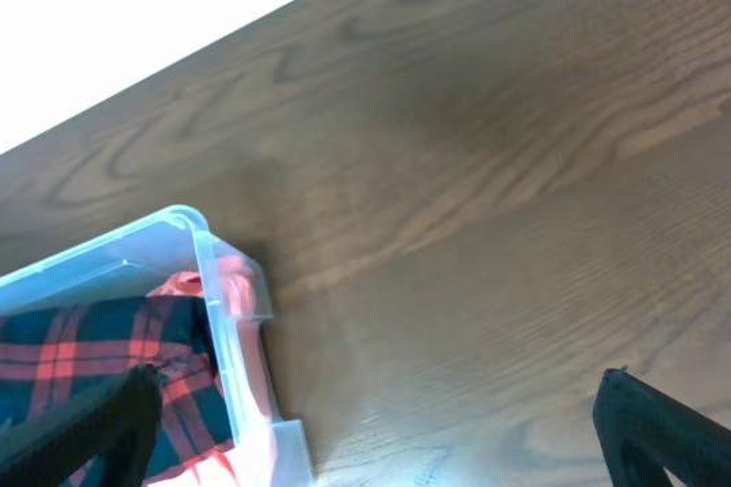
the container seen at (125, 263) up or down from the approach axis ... down
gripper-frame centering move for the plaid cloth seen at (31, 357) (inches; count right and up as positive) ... [-12.2, -7.2]
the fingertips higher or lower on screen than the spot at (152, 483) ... higher
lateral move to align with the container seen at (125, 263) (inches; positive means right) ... -9.1
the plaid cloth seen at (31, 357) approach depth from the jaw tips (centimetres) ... 23.4
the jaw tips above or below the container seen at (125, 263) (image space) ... below
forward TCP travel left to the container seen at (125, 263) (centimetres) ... 27.9
